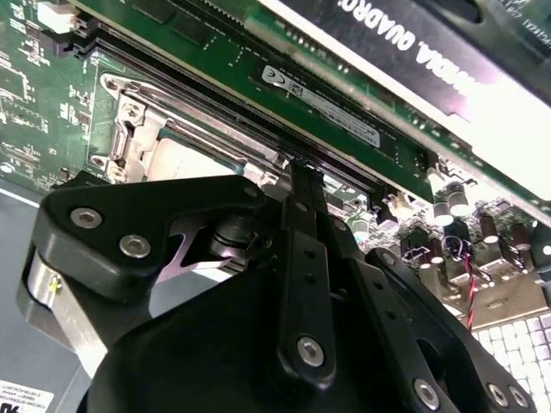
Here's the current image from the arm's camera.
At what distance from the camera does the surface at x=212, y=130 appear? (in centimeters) 15.3
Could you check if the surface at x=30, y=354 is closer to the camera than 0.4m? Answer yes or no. yes
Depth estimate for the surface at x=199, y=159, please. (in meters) 0.159
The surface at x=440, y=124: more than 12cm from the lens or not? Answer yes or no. no
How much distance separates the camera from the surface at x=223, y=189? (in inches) 4.2
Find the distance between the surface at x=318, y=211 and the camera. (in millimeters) 122
